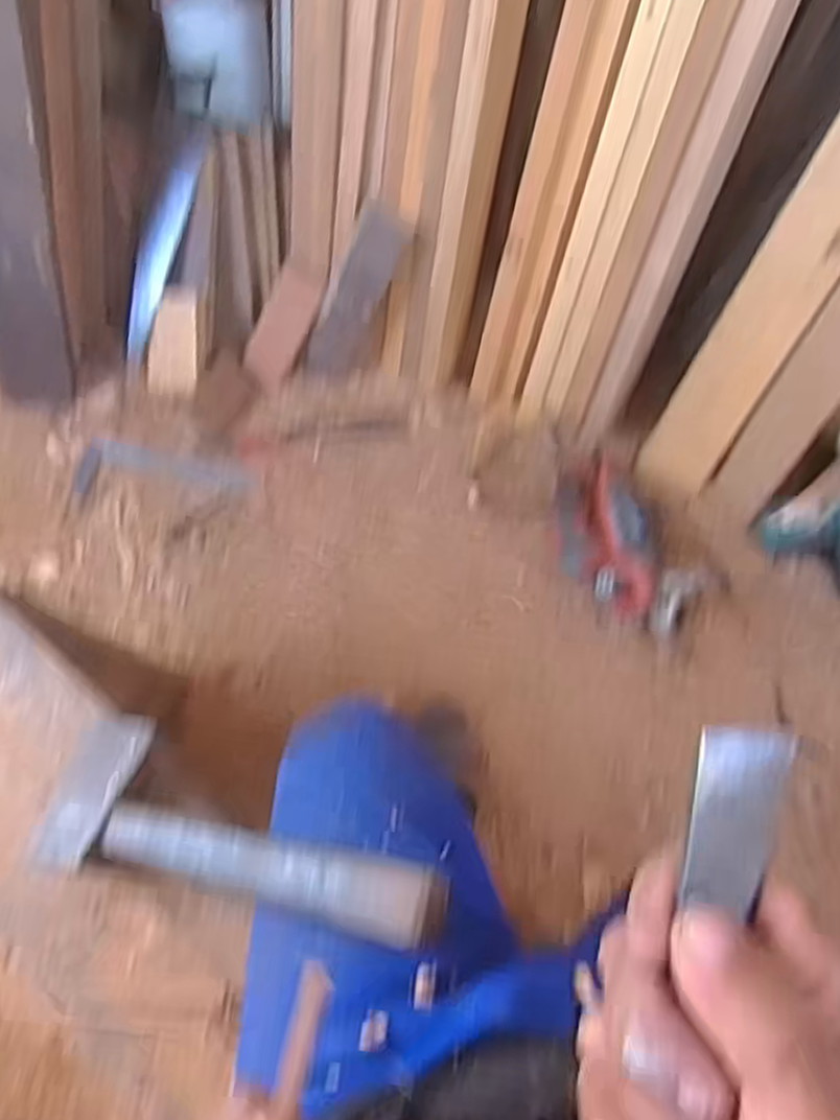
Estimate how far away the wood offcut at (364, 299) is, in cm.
138.2
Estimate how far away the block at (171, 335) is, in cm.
146.9
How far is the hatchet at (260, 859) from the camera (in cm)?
57.7
